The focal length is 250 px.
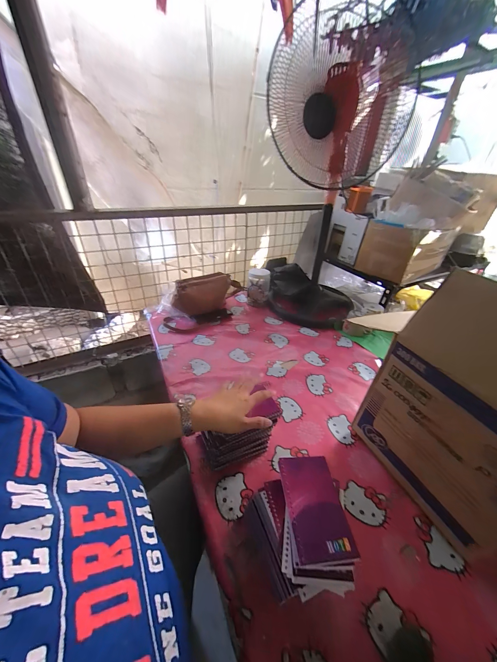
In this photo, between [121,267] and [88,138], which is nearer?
[121,267]

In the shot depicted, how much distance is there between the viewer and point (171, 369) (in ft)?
2.55

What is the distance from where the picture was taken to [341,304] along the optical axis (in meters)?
1.12

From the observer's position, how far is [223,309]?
109.4 cm

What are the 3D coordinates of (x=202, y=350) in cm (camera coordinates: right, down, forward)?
(-16.2, 7.0, 86.5)

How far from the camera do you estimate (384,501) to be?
19.58 inches

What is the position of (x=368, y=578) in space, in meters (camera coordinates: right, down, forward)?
(0.197, 0.406, 0.403)

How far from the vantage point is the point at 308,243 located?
131.4 cm

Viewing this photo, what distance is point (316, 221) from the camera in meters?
1.27

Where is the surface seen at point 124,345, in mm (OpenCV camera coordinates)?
(-582, 69, 1151)

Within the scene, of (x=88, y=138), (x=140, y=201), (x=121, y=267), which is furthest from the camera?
(x=140, y=201)

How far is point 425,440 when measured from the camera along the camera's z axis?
1.470 ft

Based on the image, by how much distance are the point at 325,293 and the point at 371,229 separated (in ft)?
1.02

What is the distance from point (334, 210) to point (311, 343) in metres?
0.69

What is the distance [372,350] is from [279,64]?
3.048 ft

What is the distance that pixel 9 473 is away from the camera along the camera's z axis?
0.18 meters

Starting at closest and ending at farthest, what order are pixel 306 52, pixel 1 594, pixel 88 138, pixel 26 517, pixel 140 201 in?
1. pixel 1 594
2. pixel 26 517
3. pixel 306 52
4. pixel 88 138
5. pixel 140 201

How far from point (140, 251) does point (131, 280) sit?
12.9 cm

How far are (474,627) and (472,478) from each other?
0.21 meters

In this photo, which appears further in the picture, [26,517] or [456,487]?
[456,487]

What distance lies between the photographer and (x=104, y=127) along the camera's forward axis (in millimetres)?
1275

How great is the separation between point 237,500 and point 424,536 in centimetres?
34.9

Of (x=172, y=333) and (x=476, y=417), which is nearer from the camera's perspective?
(x=476, y=417)
